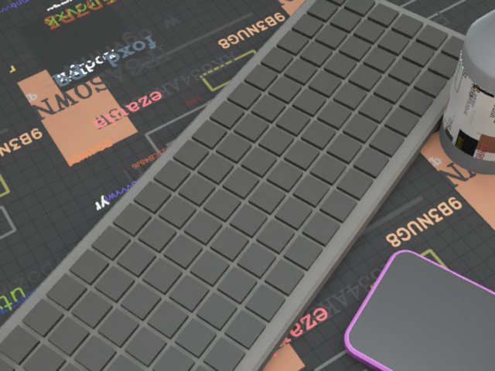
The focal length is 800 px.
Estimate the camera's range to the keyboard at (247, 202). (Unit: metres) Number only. 0.479
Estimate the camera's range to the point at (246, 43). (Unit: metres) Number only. 0.570
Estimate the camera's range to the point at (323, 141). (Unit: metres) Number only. 0.499
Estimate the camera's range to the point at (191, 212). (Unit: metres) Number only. 0.472
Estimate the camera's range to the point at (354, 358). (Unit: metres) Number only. 0.435
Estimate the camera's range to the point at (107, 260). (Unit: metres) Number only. 0.459
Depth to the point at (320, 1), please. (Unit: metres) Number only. 0.568
